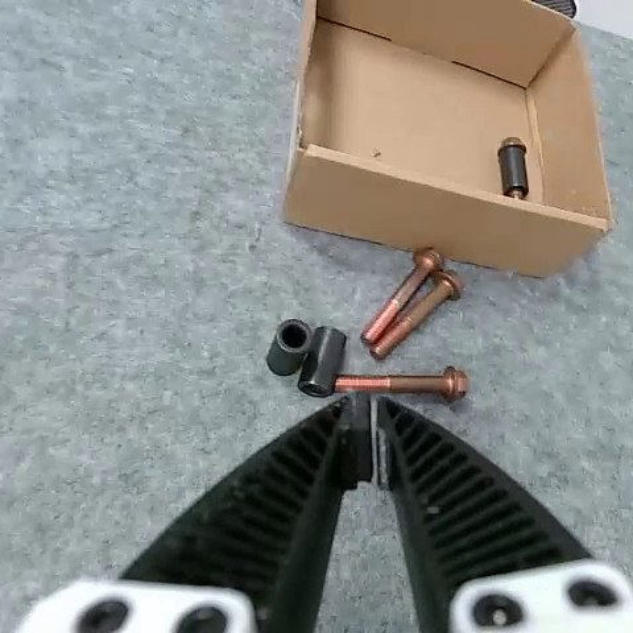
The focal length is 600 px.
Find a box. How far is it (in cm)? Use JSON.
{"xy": [414, 86], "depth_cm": 41.6}
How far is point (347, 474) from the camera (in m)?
0.121
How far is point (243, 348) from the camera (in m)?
0.295
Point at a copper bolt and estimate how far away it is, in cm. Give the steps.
Pixel: (452, 385)
Opposite edges: (335, 384), (467, 384)
Size in the image = 467 - 335 = 132 px
Physical size ≈ 7.0 cm
Depth = focal length × physical size / size in the image = 600 × 7.0 / 132 = 31.8 cm
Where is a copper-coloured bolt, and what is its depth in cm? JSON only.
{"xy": [429, 260], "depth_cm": 34.3}
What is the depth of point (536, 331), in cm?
36.0
